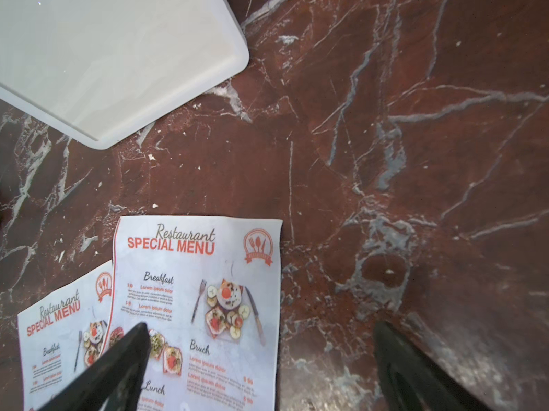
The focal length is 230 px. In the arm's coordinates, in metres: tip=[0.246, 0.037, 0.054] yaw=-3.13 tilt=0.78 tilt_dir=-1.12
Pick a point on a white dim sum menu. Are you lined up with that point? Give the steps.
White dim sum menu: at (196, 269)
Spot straight below the gripper: (291, 312)
Error right in the picture ≈ -0.068 m
Error up in the picture ≈ 0.022 m
Picture right, in the arm's axes = (cos(yaw), sin(yaw)) = (cos(-3.13), sin(-3.13)) = (-1.000, -0.012)
Picture up, in the arm's axes = (-sin(yaw), cos(yaw)) = (0.012, -1.000)
Move = error right × picture right + error up × picture up = -0.068 × (-1.000, -0.012) + 0.022 × (0.012, -1.000) = (0.068, -0.021) m
New position = tip + move = (0.246, 0.037) + (0.068, -0.021) = (0.314, 0.016) m
Length of the move = √(0.068² + (-0.021)²) = 0.071 m
Lined up (within 0.02 m)? 0.071 ≥ 0.02, so no
